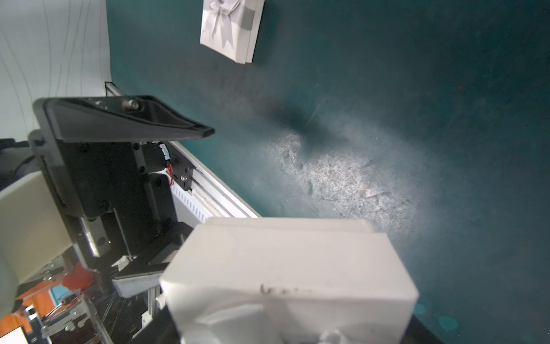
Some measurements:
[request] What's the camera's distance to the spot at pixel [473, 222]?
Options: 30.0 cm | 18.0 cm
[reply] 18.0 cm
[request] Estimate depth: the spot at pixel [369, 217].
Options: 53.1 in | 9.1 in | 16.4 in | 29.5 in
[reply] 9.1 in
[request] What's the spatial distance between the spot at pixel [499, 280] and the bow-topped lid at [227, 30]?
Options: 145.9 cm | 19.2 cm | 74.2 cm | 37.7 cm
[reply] 37.7 cm
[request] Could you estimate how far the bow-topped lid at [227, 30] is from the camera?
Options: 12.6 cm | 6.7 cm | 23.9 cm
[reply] 23.9 cm
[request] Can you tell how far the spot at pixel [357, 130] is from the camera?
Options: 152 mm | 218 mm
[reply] 218 mm
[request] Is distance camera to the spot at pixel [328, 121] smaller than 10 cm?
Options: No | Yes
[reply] No
